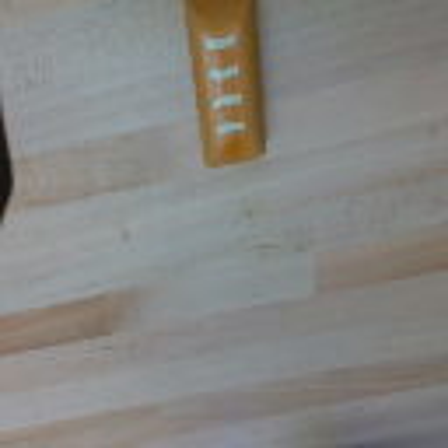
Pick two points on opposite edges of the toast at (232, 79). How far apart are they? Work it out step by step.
Real size ≈ 4.5 cm
Endpoints: (198, 84), (260, 76)
Size in the image = √((260 - 198)² + (84 - 76)²) = 63 px
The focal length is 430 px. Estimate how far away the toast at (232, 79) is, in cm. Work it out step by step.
Depth = focal length · real size / size in the image = 430 · 4.5 / 63 = 30.7 cm
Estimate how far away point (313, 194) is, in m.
0.364
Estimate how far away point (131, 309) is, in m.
0.409
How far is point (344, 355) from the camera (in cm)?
43.1
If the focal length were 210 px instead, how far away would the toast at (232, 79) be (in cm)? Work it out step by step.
Depth = focal length · real size / size in the image = 210 · 4.5 / 63 = 15.0 cm
